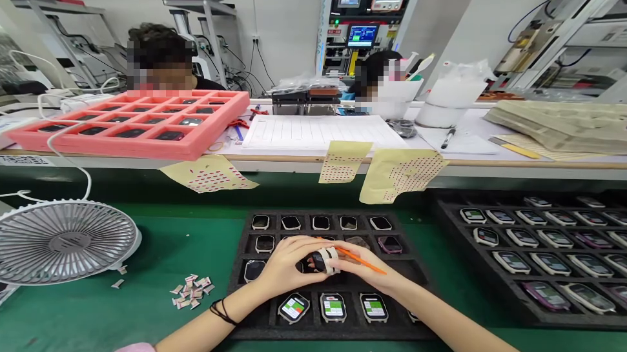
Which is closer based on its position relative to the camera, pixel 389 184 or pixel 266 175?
pixel 389 184

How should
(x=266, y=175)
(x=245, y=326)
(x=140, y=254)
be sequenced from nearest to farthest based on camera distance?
(x=245, y=326) → (x=140, y=254) → (x=266, y=175)

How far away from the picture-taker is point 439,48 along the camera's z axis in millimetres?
2585

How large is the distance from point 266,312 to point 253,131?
0.43m

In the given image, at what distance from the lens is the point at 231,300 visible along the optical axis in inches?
10.17

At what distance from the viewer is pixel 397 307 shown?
1.050ft

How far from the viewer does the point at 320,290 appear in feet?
1.07

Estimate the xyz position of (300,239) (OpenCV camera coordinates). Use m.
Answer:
(-0.021, 0.133, 0.312)

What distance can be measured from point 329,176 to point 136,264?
1.505 ft

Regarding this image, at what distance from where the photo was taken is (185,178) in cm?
38.6

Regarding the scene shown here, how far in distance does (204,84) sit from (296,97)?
872mm

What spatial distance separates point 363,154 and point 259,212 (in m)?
0.30

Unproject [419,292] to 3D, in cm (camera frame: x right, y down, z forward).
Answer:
(14.1, 20.6, 26.9)

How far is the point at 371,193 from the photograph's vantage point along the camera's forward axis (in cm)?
44.5

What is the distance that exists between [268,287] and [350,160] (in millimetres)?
293

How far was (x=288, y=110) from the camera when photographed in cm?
61.1

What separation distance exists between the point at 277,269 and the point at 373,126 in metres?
0.42

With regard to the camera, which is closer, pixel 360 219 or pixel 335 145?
pixel 335 145

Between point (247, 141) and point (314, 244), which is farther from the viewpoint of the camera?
point (247, 141)

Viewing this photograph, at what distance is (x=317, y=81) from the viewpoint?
506 millimetres

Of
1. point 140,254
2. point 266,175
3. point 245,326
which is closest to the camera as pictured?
point 245,326

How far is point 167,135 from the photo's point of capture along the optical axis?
325mm

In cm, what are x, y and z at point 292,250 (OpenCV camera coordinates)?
(-3.1, 14.7, 28.9)
